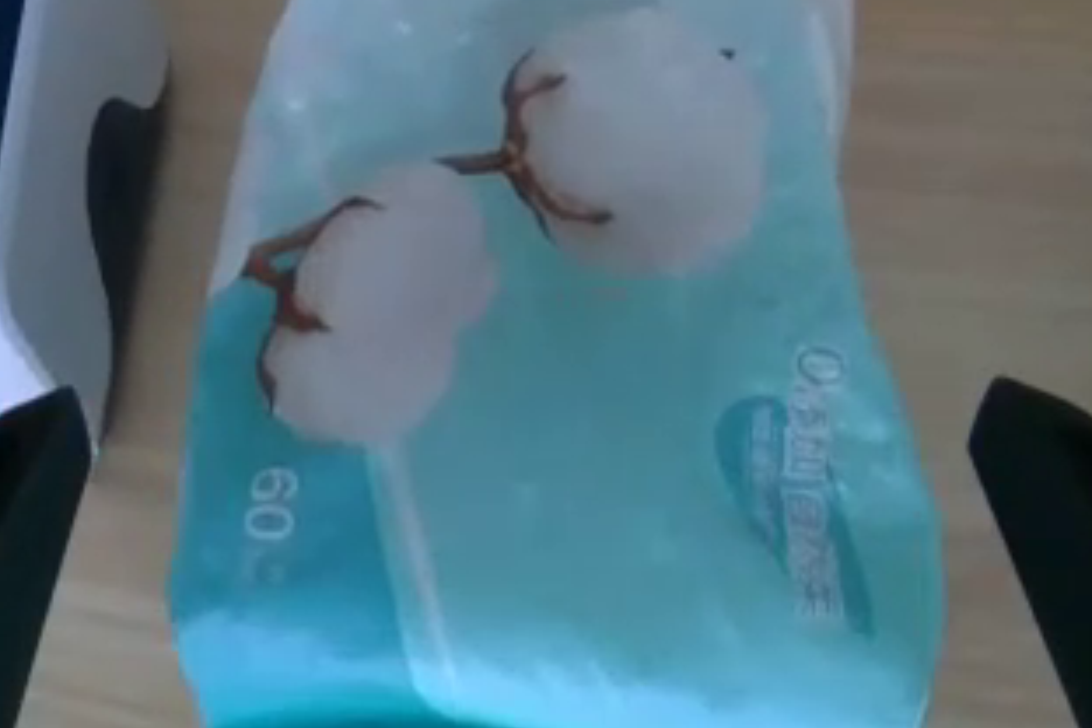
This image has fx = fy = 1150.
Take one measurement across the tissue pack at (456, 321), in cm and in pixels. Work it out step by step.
Physical size ≈ 10.6 cm
Endpoints: (210, 293), (891, 372)
Size in pixels = √((891 − 210)² + (372 − 293)²) = 686 px
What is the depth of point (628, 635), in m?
0.153
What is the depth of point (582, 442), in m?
0.160
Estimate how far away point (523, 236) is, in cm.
17.1
